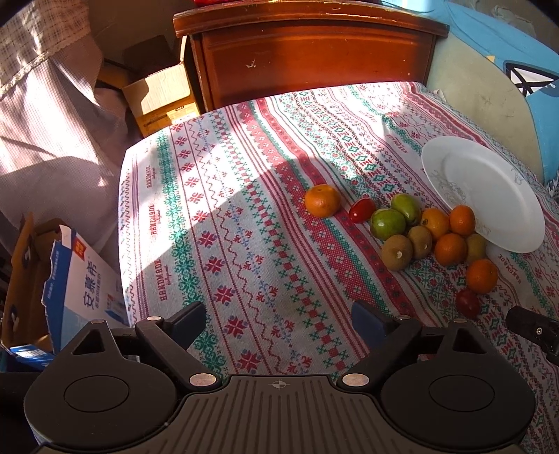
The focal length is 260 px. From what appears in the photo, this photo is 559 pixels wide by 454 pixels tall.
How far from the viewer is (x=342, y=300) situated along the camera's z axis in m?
0.195

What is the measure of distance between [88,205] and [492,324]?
604 mm

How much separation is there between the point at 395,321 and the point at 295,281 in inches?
4.45

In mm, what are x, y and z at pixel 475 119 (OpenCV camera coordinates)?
(371, -233, 354)

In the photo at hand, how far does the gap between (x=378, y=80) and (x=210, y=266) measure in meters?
0.434

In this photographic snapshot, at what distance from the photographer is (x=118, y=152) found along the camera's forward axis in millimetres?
418

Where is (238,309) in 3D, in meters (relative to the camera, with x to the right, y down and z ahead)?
(-0.032, 0.052, 0.193)

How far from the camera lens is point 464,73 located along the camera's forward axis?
32.4 centimetres

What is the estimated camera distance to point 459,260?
0.190 metres

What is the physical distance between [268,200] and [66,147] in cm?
36.6

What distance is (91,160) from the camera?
0.349 metres

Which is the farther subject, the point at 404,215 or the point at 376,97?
the point at 376,97

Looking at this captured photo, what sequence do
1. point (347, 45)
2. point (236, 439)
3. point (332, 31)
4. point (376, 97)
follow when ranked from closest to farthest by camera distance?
point (236, 439) < point (332, 31) < point (347, 45) < point (376, 97)

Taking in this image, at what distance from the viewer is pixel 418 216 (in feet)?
0.705

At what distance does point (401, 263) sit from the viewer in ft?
0.630

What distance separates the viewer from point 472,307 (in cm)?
16.7

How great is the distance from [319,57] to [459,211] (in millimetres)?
307

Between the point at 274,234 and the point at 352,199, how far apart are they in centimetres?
8.9

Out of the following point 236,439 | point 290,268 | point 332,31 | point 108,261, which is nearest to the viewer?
point 236,439

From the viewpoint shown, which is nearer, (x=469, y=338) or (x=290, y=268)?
(x=469, y=338)

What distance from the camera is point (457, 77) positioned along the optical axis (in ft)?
1.137

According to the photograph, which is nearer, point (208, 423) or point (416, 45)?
point (208, 423)

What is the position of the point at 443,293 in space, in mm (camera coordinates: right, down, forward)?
(140, 45, 190)
